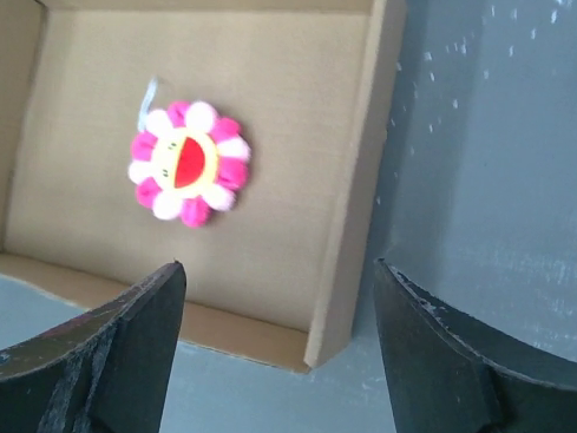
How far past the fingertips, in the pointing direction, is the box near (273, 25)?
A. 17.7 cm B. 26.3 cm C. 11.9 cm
A

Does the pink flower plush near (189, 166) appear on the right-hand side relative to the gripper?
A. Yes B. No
B

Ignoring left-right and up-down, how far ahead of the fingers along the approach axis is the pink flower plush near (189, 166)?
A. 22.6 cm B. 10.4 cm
B

